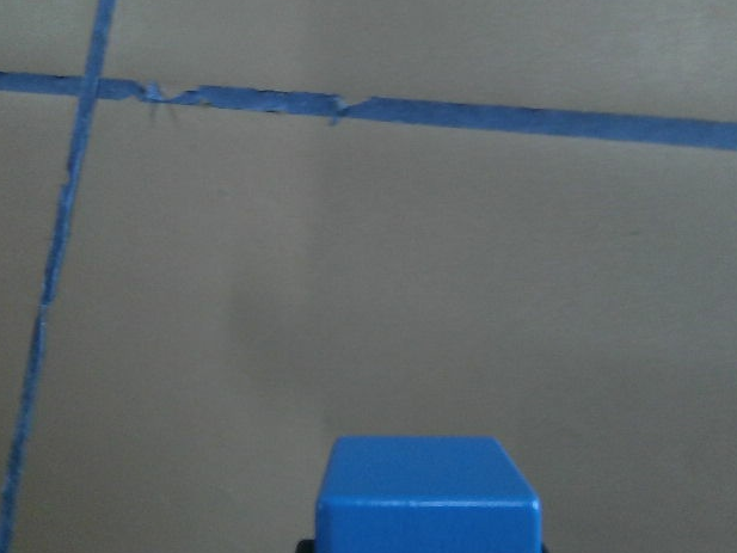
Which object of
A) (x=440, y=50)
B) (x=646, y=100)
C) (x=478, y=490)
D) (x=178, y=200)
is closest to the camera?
(x=478, y=490)

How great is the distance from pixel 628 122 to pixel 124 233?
0.709 feet

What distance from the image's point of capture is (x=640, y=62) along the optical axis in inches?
7.98

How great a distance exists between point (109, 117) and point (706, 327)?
0.265 m

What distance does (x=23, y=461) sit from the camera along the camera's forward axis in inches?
9.98

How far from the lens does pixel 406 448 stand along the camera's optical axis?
15.1 cm

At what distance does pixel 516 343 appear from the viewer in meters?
0.206

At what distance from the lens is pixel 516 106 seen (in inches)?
8.38

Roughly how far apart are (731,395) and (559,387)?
0.183ft

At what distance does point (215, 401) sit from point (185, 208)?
8.6 centimetres

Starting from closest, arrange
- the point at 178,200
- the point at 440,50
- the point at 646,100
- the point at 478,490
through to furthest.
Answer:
1. the point at 478,490
2. the point at 646,100
3. the point at 440,50
4. the point at 178,200

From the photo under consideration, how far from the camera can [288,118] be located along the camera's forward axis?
0.236 m

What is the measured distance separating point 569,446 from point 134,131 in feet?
0.748

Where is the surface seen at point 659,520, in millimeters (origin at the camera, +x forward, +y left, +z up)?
(189, -100, -84)

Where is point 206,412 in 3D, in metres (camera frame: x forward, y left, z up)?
(0.235, 0.069, -0.058)

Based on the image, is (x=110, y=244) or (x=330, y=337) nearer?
(x=330, y=337)

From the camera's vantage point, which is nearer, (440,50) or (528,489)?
(528,489)

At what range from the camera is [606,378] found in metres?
0.197

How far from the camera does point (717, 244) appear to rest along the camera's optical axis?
0.629 ft

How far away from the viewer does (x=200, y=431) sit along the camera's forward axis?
23.4 cm

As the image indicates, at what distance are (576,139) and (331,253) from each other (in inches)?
4.11

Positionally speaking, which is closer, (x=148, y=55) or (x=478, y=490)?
(x=478, y=490)

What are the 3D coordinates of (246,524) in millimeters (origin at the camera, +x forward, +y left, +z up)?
(226, 50, -101)
